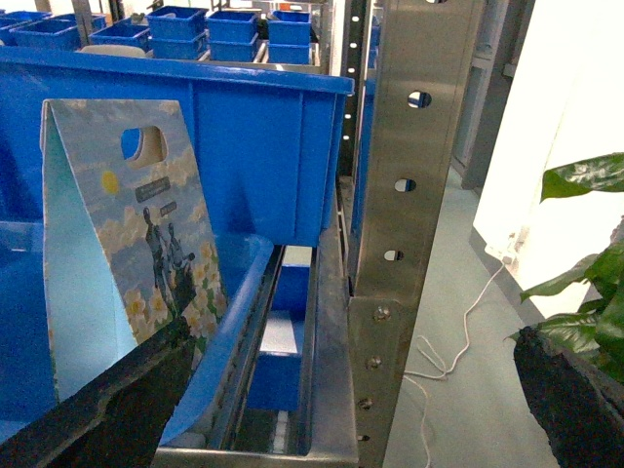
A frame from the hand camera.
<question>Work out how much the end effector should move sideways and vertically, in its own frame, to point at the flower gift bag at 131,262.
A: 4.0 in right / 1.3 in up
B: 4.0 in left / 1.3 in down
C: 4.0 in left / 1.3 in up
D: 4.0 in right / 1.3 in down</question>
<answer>B</answer>
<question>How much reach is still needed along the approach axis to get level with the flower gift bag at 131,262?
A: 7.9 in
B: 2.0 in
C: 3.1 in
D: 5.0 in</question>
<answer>C</answer>
